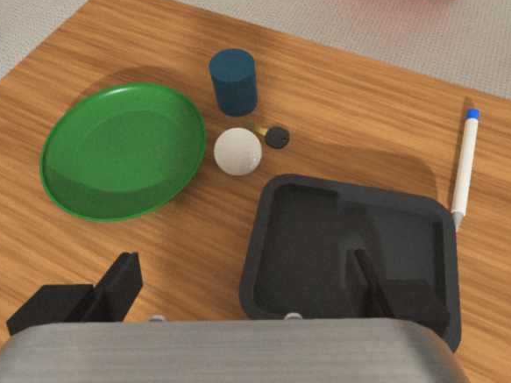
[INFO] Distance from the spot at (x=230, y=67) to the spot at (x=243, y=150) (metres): 0.08
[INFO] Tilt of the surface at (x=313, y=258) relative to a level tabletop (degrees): 0
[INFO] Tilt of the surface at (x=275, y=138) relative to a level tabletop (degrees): 0
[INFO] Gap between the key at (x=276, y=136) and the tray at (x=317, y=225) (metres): 0.04
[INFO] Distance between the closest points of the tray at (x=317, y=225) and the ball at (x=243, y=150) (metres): 0.02
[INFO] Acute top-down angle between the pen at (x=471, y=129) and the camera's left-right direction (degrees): 67
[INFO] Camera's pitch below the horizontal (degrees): 65
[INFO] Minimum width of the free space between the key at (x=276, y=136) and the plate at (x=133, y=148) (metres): 0.04
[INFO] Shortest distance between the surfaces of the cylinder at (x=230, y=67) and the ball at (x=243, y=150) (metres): 0.03
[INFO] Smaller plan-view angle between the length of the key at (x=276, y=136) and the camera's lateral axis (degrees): 31
